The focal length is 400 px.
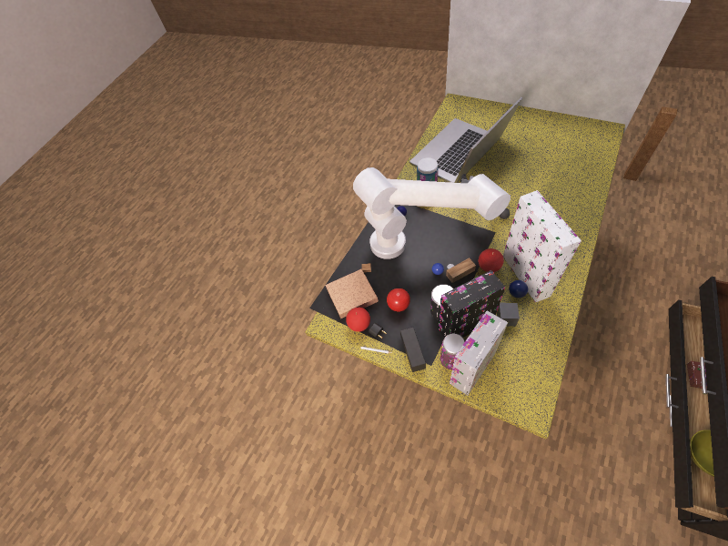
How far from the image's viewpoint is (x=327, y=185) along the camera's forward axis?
2615mm

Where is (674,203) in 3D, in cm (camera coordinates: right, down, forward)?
(171.6, -38.4, 221.9)

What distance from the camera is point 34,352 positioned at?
2184mm

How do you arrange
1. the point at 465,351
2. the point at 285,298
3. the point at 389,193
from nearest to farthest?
the point at 465,351 → the point at 389,193 → the point at 285,298

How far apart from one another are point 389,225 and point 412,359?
16.61 inches

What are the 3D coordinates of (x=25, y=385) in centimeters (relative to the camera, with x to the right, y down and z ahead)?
(-175.1, 58.2, 208.2)

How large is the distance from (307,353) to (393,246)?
0.861m

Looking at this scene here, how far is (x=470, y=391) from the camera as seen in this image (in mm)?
1121

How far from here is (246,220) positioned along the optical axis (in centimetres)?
252.9

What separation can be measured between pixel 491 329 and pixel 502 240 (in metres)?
0.502

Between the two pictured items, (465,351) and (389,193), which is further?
(389,193)

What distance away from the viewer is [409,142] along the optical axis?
2745 millimetres

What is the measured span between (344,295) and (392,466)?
0.832 metres

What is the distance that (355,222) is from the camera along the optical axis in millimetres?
2415

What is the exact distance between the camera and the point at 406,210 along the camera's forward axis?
1490 millimetres

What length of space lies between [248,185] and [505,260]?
1.917 meters

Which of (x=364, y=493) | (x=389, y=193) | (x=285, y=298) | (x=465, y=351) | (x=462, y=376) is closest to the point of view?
(x=465, y=351)

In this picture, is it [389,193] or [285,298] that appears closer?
[389,193]

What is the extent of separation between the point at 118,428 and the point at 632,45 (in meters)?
2.652

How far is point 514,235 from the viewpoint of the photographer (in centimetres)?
123.5

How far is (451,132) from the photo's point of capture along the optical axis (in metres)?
1.719

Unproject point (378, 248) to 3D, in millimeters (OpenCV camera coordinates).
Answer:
(49, -84, 1403)
